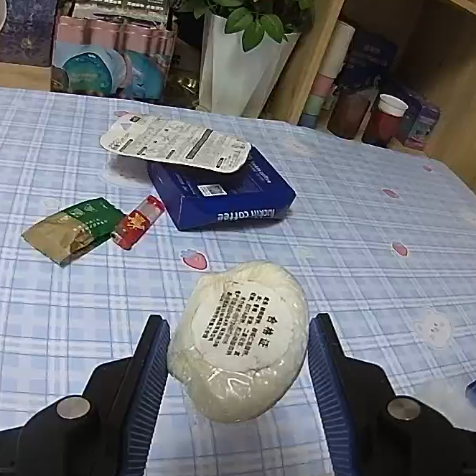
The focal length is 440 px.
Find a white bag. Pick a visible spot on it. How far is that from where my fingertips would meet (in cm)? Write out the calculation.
Where the fingertips would meet: at (235, 325), depth ≈ 13.1 cm
White bag: at (240, 344), depth ≈ 12.1 cm
Ahead = object depth - fingertip depth = 12.1 - 13.1 = -1.0 cm
Right of the fingertips ≈ 0.1 cm
Down from the fingertips ≈ 0.3 cm
Straight-line distance = √(ahead² + right² + down²) = √((-1.0)² + 0.1² + 0.3²) = 1.0 cm
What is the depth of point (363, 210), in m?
0.631
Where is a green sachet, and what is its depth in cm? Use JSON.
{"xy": [71, 230], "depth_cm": 39.8}
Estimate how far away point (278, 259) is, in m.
0.479
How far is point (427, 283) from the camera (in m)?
0.528
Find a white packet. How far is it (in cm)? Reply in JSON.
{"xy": [175, 143], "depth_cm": 49.4}
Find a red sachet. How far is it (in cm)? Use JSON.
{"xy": [139, 222], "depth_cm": 44.4}
